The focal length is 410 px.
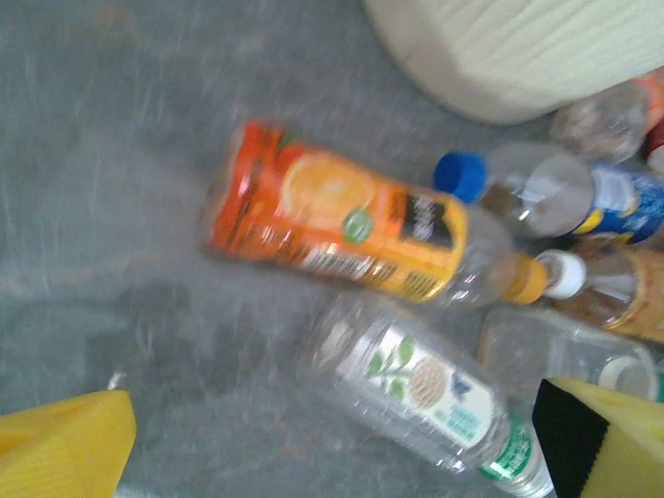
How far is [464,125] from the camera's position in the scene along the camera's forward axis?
11.96 inches

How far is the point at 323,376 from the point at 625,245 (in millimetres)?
234

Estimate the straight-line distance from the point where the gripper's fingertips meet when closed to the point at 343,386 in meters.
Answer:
0.103

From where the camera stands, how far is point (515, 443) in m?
0.228

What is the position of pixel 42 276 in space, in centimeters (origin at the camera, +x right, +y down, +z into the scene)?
(-13.7, 1.3, 19.4)

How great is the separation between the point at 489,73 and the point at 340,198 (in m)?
0.140

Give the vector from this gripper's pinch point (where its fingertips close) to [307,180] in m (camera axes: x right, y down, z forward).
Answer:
(-0.010, -0.066, 0.091)

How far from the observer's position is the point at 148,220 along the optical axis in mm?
215

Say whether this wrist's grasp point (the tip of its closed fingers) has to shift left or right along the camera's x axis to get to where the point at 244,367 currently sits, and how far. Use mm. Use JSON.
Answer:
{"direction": "left", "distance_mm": 46}

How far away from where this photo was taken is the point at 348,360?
0.628 feet

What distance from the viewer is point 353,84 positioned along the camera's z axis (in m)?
0.272

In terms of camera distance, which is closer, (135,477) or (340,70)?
(135,477)

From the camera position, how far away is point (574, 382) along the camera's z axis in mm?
85

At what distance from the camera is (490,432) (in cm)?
21.0

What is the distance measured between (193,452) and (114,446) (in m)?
0.137

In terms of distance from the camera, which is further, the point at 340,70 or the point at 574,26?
the point at 340,70

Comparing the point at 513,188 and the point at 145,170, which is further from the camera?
the point at 513,188

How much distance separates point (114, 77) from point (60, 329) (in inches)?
5.27

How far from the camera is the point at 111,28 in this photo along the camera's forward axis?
0.722ft

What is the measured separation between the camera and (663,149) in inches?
14.19

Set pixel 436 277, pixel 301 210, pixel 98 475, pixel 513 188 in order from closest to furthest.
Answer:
pixel 98 475 < pixel 301 210 < pixel 436 277 < pixel 513 188

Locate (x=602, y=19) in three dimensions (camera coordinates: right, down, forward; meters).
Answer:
(0.130, -0.109, 0.191)

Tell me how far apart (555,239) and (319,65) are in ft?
0.726

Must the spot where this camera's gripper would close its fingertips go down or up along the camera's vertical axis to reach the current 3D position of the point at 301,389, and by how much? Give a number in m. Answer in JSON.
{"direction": "down", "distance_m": 0.045}

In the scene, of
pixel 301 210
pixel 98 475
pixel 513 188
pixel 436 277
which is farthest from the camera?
pixel 513 188

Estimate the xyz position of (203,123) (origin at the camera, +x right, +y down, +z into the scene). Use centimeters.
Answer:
(-7.0, -7.2, 23.2)
